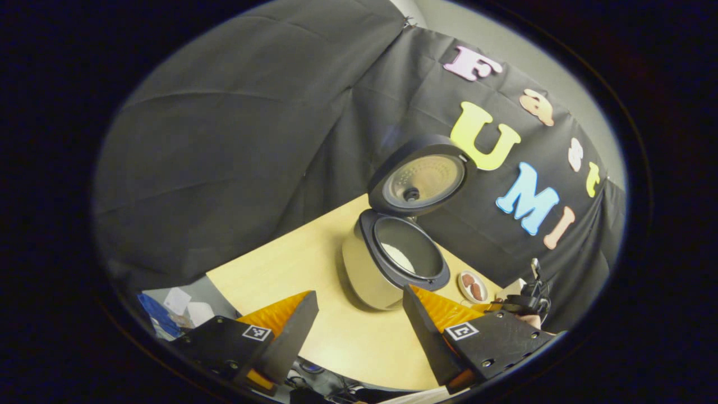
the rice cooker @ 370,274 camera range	35.3 cm
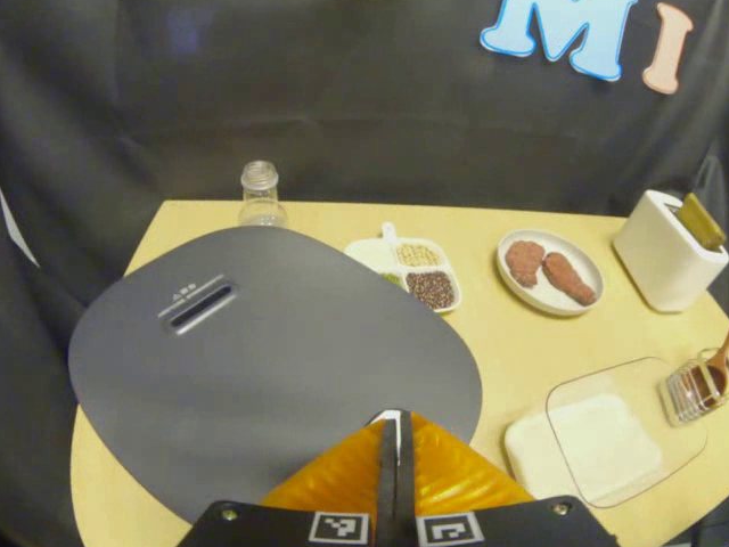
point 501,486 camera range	8.8 cm
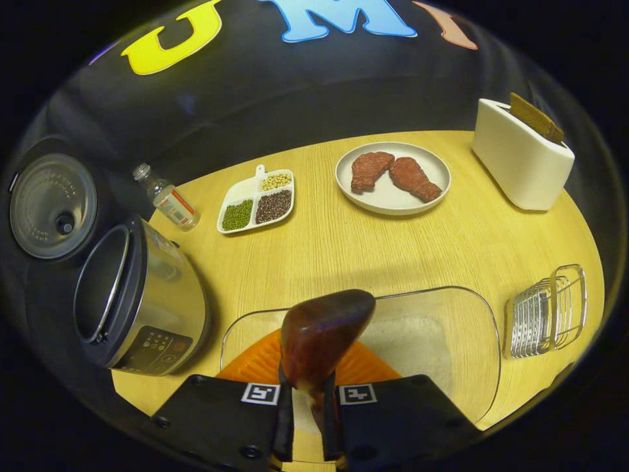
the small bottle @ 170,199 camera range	35.3 cm
